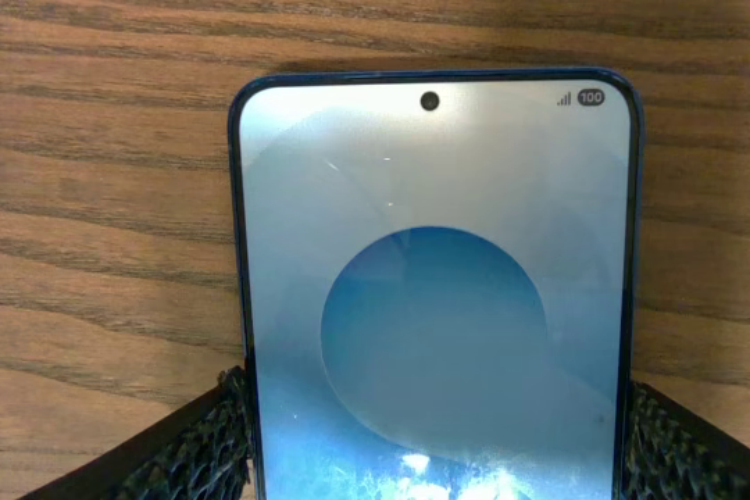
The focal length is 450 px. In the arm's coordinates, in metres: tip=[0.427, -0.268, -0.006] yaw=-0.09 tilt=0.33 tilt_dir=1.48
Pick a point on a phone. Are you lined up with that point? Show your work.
Phone: pixel (434, 278)
Spot straight below the gripper: (432, 409)
Gap right in the picture ≈ 0.000 m
Gap up in the picture ≈ 0.029 m
Picture right, in the arm's axes = (cos(yaw), sin(yaw)) = (cos(-0.09), sin(-0.09)) = (0.996, -0.090)
Picture up, in the arm's axes = (-sin(yaw), cos(yaw)) = (0.090, 0.996)
Move = gap right * picture right + gap up * picture up = 0.000 * (0.996, -0.090) + 0.029 * (0.090, 0.996) = (0.003, 0.029) m
Goal = tip + move = (0.427, -0.268) + (0.003, 0.029) = (0.430, -0.239) m
Length of the move = sqrt(0.003^2 + 0.029^2) = 0.029 m
Lined up (within 0.02 m)? 0.029 >= 0.02, so no
